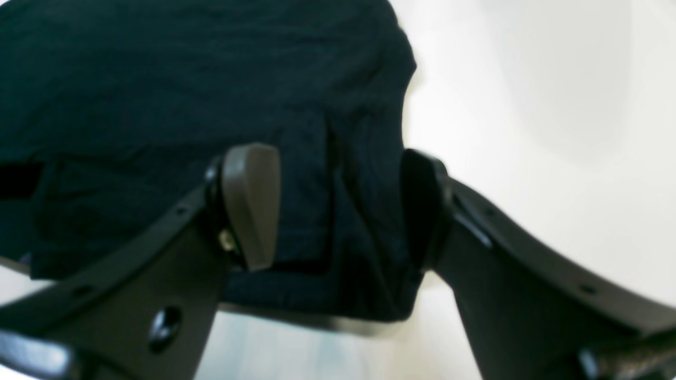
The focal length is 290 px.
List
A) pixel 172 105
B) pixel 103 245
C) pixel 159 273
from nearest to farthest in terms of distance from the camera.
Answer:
pixel 159 273
pixel 103 245
pixel 172 105

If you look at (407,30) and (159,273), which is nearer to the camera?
(159,273)

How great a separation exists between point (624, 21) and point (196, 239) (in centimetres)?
36.7

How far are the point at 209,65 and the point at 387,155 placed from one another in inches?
6.41

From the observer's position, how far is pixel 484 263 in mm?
70

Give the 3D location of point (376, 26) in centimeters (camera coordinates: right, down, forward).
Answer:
(3.2, -14.0, 24.7)

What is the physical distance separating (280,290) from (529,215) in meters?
0.154

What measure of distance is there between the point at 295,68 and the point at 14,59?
0.819 feet

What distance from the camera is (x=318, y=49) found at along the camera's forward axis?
240mm

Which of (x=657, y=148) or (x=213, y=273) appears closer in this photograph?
(x=213, y=273)

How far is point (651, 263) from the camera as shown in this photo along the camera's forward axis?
0.159m

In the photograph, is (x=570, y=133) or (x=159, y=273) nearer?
(x=159, y=273)

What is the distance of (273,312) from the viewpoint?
0.158 metres

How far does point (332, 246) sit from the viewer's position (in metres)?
0.168

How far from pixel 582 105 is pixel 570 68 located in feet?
0.123

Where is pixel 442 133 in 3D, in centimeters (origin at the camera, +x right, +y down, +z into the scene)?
(7.2, -4.0, 20.1)

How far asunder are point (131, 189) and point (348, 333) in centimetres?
16.6

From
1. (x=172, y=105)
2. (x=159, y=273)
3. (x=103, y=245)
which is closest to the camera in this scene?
(x=159, y=273)

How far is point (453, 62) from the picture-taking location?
22.9 centimetres

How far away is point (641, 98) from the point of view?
20.8 centimetres

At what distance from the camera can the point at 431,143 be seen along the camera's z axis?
0.198 meters

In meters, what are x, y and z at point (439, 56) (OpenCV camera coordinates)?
(0.081, -0.108, 0.233)

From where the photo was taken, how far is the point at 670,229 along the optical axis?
6.57 inches
